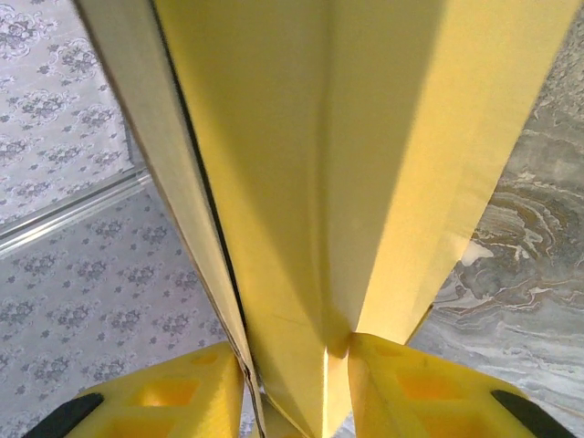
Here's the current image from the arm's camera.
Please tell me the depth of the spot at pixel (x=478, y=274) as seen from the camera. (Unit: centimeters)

Looks like 20.5 centimeters.

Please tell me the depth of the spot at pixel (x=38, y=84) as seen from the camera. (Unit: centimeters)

Looks like 44.7 centimeters.

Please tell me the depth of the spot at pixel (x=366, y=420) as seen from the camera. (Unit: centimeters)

Looks like 7.3 centimeters.

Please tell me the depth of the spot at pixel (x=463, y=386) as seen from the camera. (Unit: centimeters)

Looks like 6.4 centimeters.

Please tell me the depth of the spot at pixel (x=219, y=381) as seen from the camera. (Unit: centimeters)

Looks like 6.8 centimeters.

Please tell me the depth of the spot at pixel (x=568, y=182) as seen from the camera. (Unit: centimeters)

Looks like 14.6 centimeters.

